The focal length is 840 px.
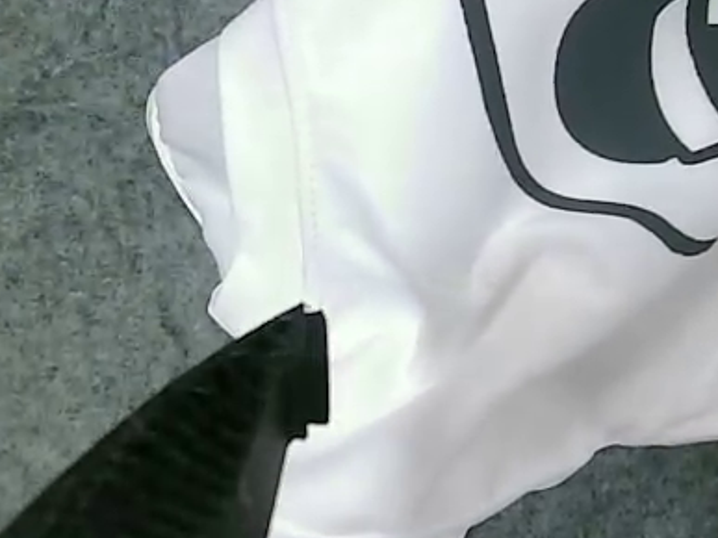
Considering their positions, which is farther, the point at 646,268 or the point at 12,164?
the point at 12,164

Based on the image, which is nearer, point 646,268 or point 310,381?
point 310,381

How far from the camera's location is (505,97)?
0.515 feet

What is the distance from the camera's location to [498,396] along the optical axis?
166 millimetres

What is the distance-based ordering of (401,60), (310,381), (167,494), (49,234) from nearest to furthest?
(167,494), (310,381), (401,60), (49,234)

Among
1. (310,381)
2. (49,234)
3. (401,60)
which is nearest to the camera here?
(310,381)

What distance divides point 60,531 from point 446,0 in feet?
0.357

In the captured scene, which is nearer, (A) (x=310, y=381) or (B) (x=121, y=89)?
(A) (x=310, y=381)

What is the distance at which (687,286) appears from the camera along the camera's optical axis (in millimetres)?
169

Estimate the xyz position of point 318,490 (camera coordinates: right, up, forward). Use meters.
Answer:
(-0.008, -0.044, 0.172)

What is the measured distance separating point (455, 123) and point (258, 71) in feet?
0.132

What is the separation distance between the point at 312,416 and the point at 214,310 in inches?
3.21

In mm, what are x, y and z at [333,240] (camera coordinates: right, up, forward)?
(-5, 6, 165)

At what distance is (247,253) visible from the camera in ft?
0.587

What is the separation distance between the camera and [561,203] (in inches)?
6.43

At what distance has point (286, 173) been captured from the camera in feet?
0.539

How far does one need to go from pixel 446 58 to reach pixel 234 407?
7.8 cm

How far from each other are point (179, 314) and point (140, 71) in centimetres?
6.9

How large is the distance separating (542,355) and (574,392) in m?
0.016

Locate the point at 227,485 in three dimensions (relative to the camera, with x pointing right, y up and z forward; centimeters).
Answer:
(-1.5, -2.4, 9.6)

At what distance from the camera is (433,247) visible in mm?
159

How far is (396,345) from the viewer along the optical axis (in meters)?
0.175

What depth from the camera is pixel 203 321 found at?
0.770 ft
